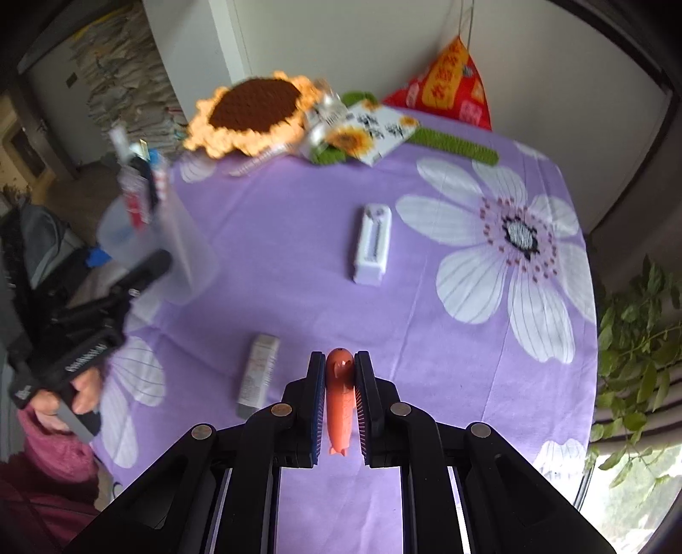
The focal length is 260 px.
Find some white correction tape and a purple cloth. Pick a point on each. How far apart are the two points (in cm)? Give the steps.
White correction tape: pixel (373, 243), depth ≈ 21.0 cm
Purple cloth: pixel (426, 333), depth ≈ 18.8 cm
Difference across the image ≈ 8.0 cm
Depth difference = 21.0 − 18.8 = 2.2 cm
Total distance = √(difference across the image² + depth difference²) = √(8.0² + 2.2²) = 8.3 cm
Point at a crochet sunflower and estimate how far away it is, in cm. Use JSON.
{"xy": [252, 111], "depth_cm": 25.4}
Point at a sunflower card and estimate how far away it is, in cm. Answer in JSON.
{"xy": [367, 132], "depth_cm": 26.2}
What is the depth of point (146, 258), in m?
0.146
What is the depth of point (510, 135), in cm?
44.4
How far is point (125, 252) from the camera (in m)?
0.136
